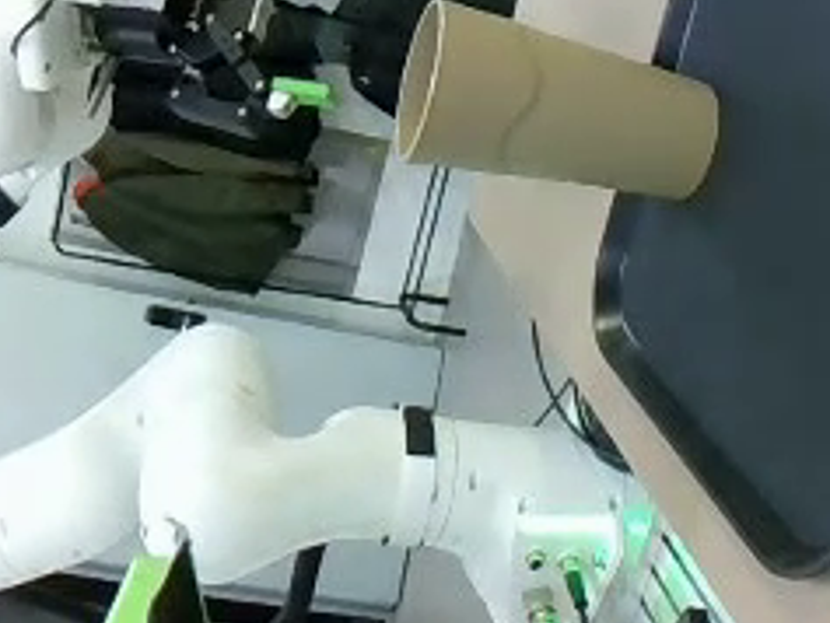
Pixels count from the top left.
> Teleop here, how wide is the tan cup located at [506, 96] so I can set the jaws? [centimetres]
roughly 6.9 cm
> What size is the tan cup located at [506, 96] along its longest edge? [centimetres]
roughly 16.9 cm
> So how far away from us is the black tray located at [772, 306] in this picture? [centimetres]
roughly 57.2 cm
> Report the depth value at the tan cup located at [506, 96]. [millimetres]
roughly 615 mm
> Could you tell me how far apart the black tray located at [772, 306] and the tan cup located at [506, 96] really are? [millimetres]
roughly 163 mm
